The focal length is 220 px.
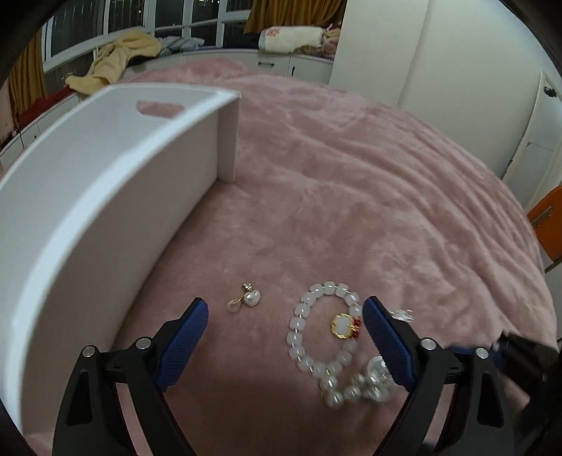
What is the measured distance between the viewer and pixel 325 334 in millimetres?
137

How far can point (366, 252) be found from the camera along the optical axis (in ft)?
0.586

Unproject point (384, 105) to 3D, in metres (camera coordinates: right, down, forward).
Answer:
(0.271, -0.368, 0.450)

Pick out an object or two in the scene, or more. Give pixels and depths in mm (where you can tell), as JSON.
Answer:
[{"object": "white bead bracelet", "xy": [318, 330]}, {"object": "pearl earring", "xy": [246, 300], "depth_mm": 146}, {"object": "white wardrobe", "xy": [474, 70]}, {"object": "pink blanket", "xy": [369, 182], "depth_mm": 239}, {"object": "white box", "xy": [105, 210], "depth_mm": 73}]

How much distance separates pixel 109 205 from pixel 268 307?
4.64 inches

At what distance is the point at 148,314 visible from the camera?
5.06 inches

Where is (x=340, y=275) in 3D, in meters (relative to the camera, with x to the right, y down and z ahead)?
(0.045, 0.027, 0.164)

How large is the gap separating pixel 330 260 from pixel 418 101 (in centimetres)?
118.9

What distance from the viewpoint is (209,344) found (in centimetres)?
12.5

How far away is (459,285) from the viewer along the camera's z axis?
0.540 ft

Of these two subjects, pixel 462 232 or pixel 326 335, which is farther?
pixel 462 232

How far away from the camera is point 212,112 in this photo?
0.392ft

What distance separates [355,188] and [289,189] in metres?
0.077

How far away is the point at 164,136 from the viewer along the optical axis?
0.094m

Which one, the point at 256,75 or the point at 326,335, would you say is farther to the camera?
the point at 256,75

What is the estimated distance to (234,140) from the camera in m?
0.176

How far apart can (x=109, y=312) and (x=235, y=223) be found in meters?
0.126
